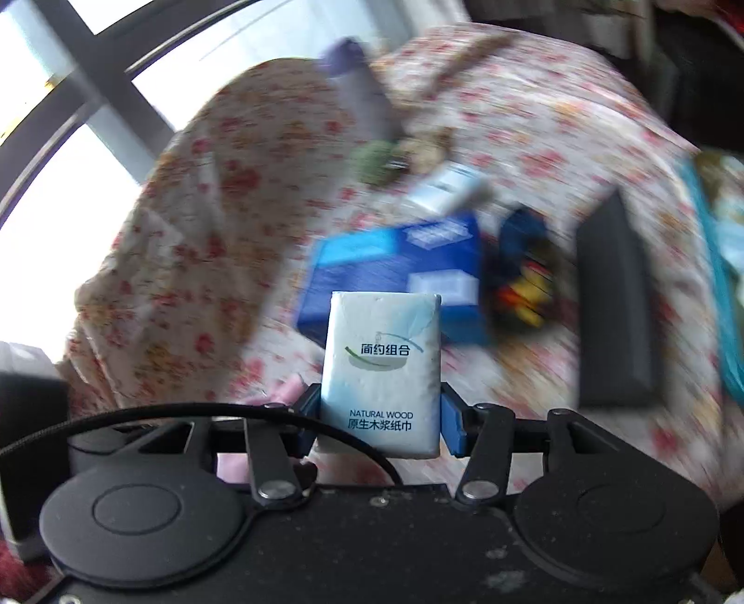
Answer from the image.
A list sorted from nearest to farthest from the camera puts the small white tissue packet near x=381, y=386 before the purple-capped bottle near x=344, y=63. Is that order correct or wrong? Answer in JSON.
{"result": "correct"}

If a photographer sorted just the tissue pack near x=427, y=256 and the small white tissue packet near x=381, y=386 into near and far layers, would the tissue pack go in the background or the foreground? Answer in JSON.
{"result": "the background"}

